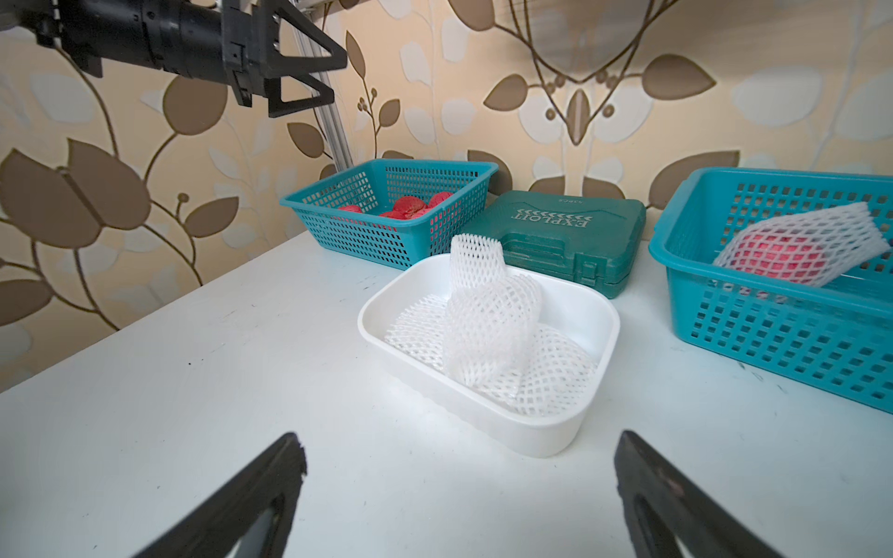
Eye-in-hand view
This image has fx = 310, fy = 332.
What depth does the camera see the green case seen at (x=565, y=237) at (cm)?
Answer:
The depth is 43.0 centimetres.
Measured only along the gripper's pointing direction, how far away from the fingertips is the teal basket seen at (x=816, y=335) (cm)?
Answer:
About 13.3 centimetres.
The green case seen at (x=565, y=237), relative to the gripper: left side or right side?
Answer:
The answer is right.
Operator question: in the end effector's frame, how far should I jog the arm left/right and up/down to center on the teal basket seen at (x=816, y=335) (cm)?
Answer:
It's 27.6 centimetres to the right and 5.9 centimetres down in the gripper's frame.
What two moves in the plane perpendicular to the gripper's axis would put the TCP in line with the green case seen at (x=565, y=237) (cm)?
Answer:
To line the gripper up with the green case seen at (x=565, y=237) in its own frame, it should move 15.1 centimetres to the right and 6.3 centimetres down.
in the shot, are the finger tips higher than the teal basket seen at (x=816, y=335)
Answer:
No.
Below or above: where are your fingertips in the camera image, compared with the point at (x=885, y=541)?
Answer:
In the camera image, the fingertips are above the point at (x=885, y=541).
